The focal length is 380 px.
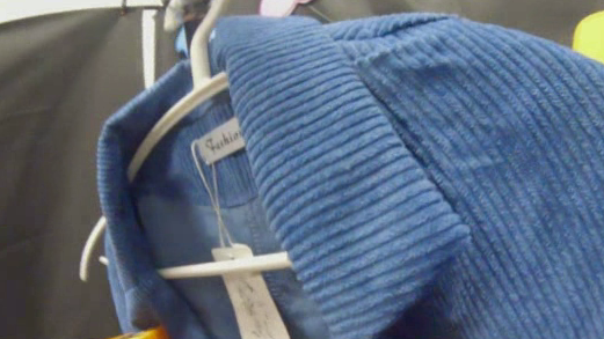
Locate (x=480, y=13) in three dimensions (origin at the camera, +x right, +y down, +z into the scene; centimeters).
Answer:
(25.8, -28.8, 48.6)

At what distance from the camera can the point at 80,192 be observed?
889mm

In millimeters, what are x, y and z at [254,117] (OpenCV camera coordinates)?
(-14, -17, 107)

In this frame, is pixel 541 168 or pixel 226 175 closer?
pixel 541 168

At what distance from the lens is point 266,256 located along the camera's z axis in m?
0.171

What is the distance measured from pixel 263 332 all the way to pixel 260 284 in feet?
0.124

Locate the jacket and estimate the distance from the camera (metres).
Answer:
(536, 220), 0.083 metres

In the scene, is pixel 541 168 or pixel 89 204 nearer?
pixel 541 168

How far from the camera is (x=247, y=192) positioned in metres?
0.180

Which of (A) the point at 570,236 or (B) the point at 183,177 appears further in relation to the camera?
(B) the point at 183,177

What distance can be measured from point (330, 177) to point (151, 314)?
0.176m

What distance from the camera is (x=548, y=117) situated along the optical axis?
0.267ft

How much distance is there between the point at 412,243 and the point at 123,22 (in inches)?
53.53

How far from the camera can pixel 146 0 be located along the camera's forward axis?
1178 millimetres

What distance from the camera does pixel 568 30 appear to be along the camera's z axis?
0.391 m

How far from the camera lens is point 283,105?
0.340ft

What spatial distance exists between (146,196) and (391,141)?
183 millimetres

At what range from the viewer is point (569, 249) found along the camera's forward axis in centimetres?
7.9
